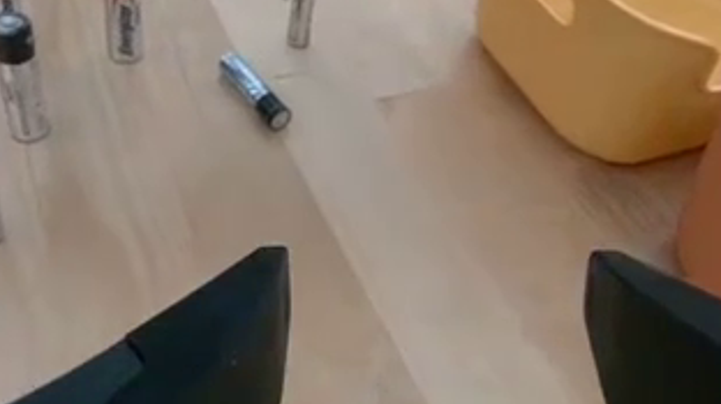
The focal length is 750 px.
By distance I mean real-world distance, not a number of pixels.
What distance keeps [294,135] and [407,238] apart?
6.5cm

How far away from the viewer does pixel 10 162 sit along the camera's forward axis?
0.27 m

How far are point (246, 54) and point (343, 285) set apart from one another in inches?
5.01

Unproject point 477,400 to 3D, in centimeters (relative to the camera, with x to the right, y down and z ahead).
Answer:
(3.6, 6.0, 23.4)

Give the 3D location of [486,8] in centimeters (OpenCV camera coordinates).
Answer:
(5.8, -9.0, 34.2)

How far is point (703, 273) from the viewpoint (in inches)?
10.30

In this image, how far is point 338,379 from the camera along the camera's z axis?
23.2cm

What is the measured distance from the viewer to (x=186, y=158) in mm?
282

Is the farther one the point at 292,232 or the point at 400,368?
the point at 292,232

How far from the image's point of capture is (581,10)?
27.5cm

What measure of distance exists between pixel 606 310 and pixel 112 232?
194 millimetres

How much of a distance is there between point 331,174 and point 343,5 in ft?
0.38

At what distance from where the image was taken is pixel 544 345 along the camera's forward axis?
0.826 feet

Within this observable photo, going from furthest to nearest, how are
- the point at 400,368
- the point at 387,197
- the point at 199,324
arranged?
the point at 387,197 → the point at 400,368 → the point at 199,324

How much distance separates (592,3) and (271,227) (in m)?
0.14

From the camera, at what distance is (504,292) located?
0.866ft

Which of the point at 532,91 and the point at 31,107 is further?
the point at 532,91

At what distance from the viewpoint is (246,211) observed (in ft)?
0.89

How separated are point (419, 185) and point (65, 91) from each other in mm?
145

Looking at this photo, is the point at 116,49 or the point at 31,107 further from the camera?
the point at 116,49

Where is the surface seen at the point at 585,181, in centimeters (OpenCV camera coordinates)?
(9.3, -0.9, 31.0)

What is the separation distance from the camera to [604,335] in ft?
0.33

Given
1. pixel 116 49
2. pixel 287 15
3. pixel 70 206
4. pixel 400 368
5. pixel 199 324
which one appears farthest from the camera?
pixel 287 15
